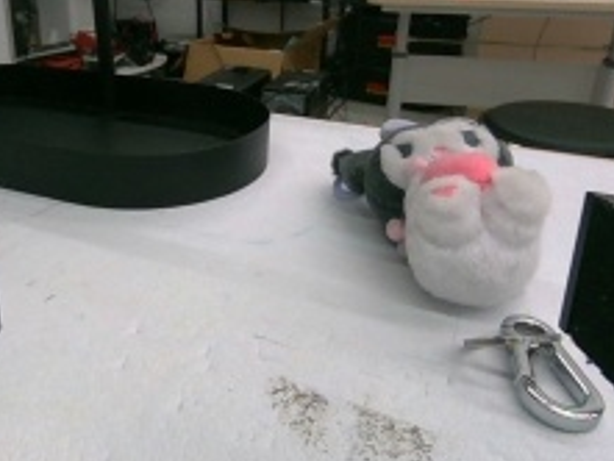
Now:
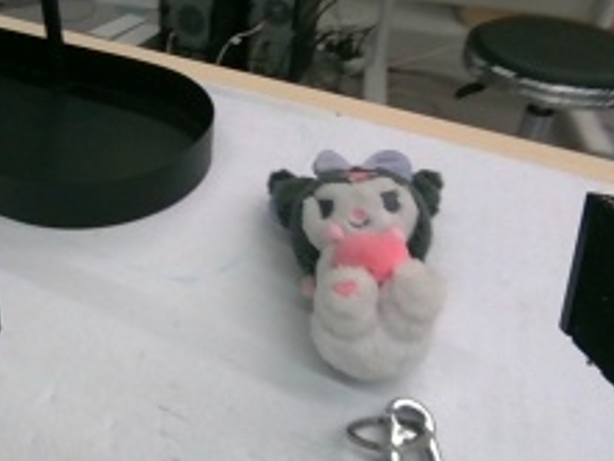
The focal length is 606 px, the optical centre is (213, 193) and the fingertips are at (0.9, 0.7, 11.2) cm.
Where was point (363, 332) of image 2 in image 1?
[469, 235]
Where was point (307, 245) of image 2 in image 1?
[389, 188]
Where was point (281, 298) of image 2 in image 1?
[364, 254]
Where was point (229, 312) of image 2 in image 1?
[311, 265]
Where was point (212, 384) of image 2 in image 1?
[307, 318]
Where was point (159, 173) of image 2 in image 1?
[221, 152]
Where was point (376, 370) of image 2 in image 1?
[486, 280]
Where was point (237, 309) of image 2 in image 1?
[320, 263]
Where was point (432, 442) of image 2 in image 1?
[558, 352]
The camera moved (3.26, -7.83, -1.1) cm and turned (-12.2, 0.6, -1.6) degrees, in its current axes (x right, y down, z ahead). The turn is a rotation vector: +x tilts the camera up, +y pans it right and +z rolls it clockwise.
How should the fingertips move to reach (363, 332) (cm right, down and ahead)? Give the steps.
Match in image 1: (469, 235)
Lens distortion: small
Corrected for the turn = (469, 235) rotated by (12.2, -0.6, 1.6) degrees = (464, 113)
Disparity in y = 113 - 332 = -219 px
Pixels from centre = 113 - 193 = -80 px
Depth = (focal length · move down - pixels from centre · move ahead) / disparity = (606 · (-7.83) - (-80) · (-1.1)) / (-219) = (-4744.98 - 88) / (-219) = -4832.98 / (-219) = 22.1 cm
Right of the camera = (x - centre x) · depth / focal length = (363 - 213) · 22.1 / 606 = 5.5 cm
Down from the camera = (y - centre y) · depth / focal length = (332 - 193) · 22.1 / 606 = 5.1 cm
From the fingertips = (right, down, depth) - fingertips = (5.5, 5.1, 22.1) - (0.9, 0.7, 11.2) = (4.6, 4.4, 10.9) cm
If I closed now, would that point be between the fingertips? no
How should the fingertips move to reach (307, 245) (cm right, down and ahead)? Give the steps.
Match in image 1: (389, 188)
Lens distortion: small
Corrected for the turn = (389, 188) rotated by (12.2, -0.6, 1.6) degrees = (388, 62)
Disparity in y = 62 - 245 = -183 px
Pixels from centre = 62 - 193 = -131 px
Depth = (focal length · move down - pixels from centre · move ahead) / disparity = (606 · (-7.83) - (-131) · (-1.1)) / (-183) = (-4744.98 - 144.1) / (-183) = -4889.08 / (-183) = 26.7 cm
Right of the camera = (x - centre x) · depth / focal length = (307 - 213) · 26.7 / 606 = 4.1 cm
Down from the camera = (y - centre y) · depth / focal length = (245 - 193) · 26.7 / 606 = 2.3 cm
From the fingertips = (right, down, depth) - fingertips = (4.1, 2.3, 26.7) - (0.9, 0.7, 11.2) = (3.2, 1.6, 15.5) cm
If I closed now, would that point be between the fingertips? no
